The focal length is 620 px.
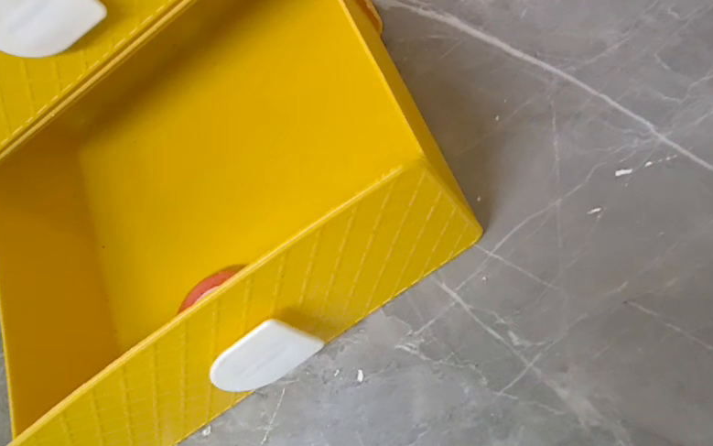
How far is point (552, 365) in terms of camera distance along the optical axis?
21.2cm

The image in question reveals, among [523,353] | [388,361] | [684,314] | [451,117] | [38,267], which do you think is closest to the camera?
[684,314]

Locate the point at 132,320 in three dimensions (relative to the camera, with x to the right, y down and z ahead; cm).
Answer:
(-10.7, 4.6, 31.7)

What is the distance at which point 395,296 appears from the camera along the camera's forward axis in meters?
0.252

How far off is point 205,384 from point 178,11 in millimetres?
138

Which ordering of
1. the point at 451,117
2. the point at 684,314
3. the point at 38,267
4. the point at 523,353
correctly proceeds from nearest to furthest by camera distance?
1. the point at 684,314
2. the point at 523,353
3. the point at 451,117
4. the point at 38,267

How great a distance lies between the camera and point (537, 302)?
0.223 m

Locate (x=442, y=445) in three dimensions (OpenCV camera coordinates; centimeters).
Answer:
(3.3, 7.7, 22.2)

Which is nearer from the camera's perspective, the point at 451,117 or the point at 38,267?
the point at 451,117

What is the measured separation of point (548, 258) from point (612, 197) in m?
0.032

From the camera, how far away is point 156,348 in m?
0.218

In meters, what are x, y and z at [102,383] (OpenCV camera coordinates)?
(-0.085, 0.052, 0.222)

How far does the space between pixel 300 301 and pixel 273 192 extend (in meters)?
0.087

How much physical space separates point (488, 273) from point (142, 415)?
0.145 meters

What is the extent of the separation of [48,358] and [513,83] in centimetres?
22.7

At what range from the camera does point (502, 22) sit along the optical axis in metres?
0.276

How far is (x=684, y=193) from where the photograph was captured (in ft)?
0.691

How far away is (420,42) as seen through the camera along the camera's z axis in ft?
0.965

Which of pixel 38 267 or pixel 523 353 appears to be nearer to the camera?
pixel 523 353

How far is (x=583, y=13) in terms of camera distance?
0.257 metres

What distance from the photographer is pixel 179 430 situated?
27.0cm

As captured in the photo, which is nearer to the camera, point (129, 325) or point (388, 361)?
point (388, 361)
